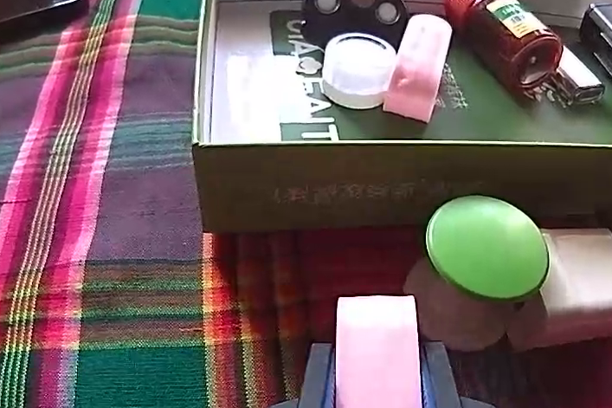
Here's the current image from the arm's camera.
> If the camera photo were rotated 180 degrees, which side of the red-capped bottle at (514, 46) would the white cap at (356, 77) appear on: right or left?
[A] left
[B] right
B
> Which side of the red-capped bottle at (514, 46), left or right in the camera view, faces away from the white cap at (356, 77)?
[A] left
[B] right
B
